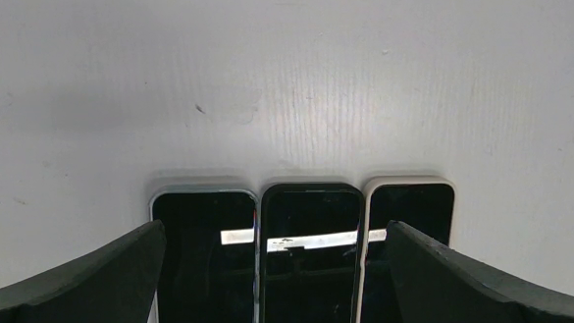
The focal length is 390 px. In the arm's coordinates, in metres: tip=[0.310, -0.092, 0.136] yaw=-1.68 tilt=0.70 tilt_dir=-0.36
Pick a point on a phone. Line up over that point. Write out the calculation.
Phone: pixel (310, 243)
Spot straight below the gripper: (240, 173)
Offset right in the picture ~ 0.049 m
Offset up in the picture ~ -0.052 m
Picture right, in the arm's axes = (cos(yaw), sin(yaw)) = (cos(-1.68), sin(-1.68)) = (-0.109, -0.994)
Picture up, in the arm's axes = (-sin(yaw), cos(yaw)) = (0.994, -0.109)
Move = offset right * picture right + offset up * picture up = 0.049 * (-0.109, -0.994) + (-0.052) * (0.994, -0.109) = (-0.057, -0.043) m
Target = tip + move = (0.310, -0.092) + (-0.057, -0.043) = (0.253, -0.135) m
Length of the move = sqrt((-0.057)**2 + (-0.043)**2) = 0.071 m
Lined up before moving (within 0.02 m)? 0.071 >= 0.02, so no
